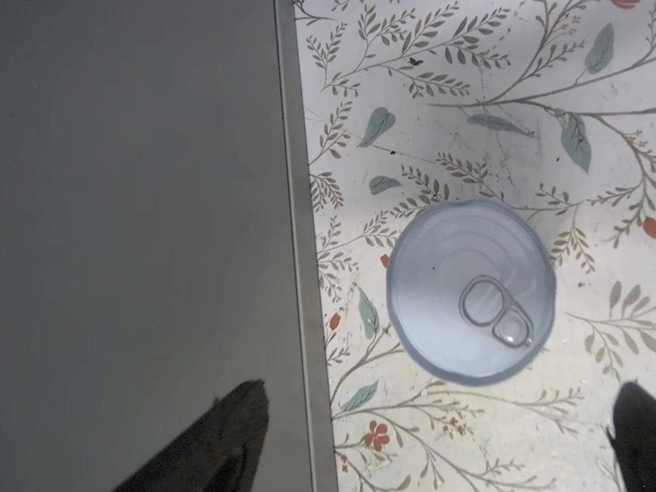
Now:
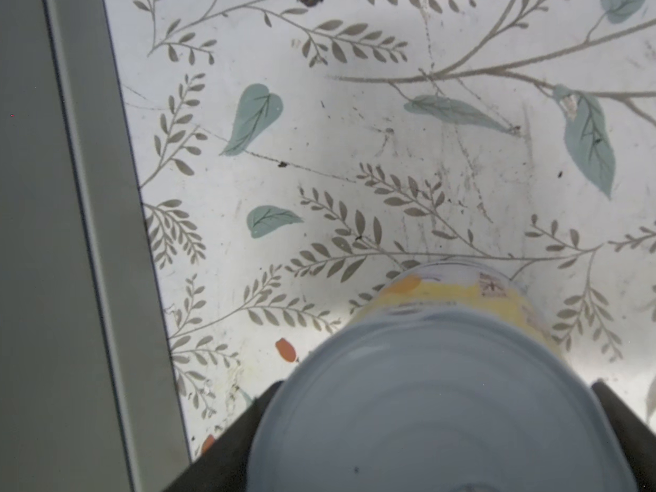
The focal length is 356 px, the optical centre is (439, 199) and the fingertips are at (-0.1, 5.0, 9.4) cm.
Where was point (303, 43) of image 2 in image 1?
[410, 85]
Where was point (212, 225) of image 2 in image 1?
[349, 187]
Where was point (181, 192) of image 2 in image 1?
[332, 168]
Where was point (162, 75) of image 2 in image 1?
[327, 102]
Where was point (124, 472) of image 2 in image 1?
[297, 322]
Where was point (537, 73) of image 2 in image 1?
[545, 101]
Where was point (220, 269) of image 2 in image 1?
[351, 212]
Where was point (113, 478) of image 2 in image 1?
[292, 319]
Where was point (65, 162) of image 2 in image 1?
[281, 145]
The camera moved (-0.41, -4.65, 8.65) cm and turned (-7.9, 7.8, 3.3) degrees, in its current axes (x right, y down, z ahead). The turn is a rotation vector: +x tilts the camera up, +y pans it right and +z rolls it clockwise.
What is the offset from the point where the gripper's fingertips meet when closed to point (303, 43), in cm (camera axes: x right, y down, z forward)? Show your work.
Match in image 1: (410, 85)
Lens distortion: small
With the camera's turn undone = (410, 85) rotated by (7.9, -7.8, -3.3) degrees = (349, 28)
Disparity in x = 349 − 303 = 46 px
Pixels from centre = 349 − 439 = -90 px
Depth = (focal length × move right − pixels from centre × move ahead) ÷ disparity = (356 × (-0.41) − (-90) × 8.65) ÷ 46 = (-145.96 − (-778.5)) ÷ 46 = 632.54 ÷ 46 = 13.8 cm
Right of the camera ≈ -5.2 cm
Down from the camera ≈ -5.6 cm
From the fingertips = (right, down, depth) − fingertips = (-5.2, -5.6, 13.8) − (-0.1, 5.0, 9.4) = (-5.1, -10.6, 4.4) cm
If I closed now, would that point be between the fingertips? no
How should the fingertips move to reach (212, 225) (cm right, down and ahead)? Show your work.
Match in image 1: (349, 187)
Lens distortion: small
With the camera's turn undone = (349, 187) rotated by (7.9, -7.8, -3.3) degrees = (292, 143)
Disparity in y = 143 − 225 = -82 px
Pixels from centre = 143 − 199 = -56 px
Depth = (focal length × move down − pixels from centre × move ahead) ÷ disparity = (356 × (-4.65) − (-56) × 8.65) ÷ (-82) = (-1655.4 − (-484.4)) ÷ (-82) = -1171 ÷ (-82) = 14.3 cm
Right of the camera = (x − centre x) × depth ÷ focal length = (212 − 439) × 14.3 ÷ 356 = -9.1 cm
Down from the camera = (y − centre y) × depth ÷ focal length = (225 − 199) × 14.3 ÷ 356 = 1.0 cm
From the fingertips = (right, down, depth) − fingertips = (-9.1, 1.0, 14.3) − (-0.1, 5.0, 9.4) = (-9.0, -4.0, 4.9) cm
If I closed now, would that point be between the fingertips? no
